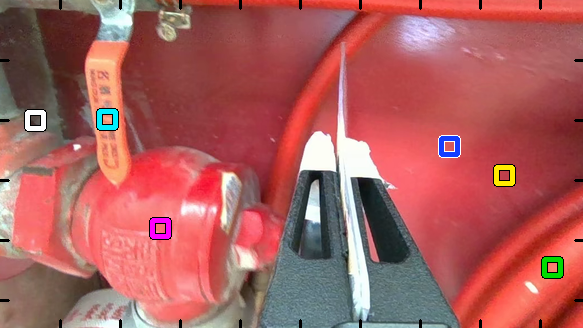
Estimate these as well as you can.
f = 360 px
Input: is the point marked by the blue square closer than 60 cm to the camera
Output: yep
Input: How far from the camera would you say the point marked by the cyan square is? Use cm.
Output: 17.6
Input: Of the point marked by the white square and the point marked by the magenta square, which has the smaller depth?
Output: point marked by the magenta square
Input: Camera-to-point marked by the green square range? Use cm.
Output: 18.1
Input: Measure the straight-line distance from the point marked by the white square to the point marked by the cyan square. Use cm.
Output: 18.1
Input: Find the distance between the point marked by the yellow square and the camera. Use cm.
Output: 25.9
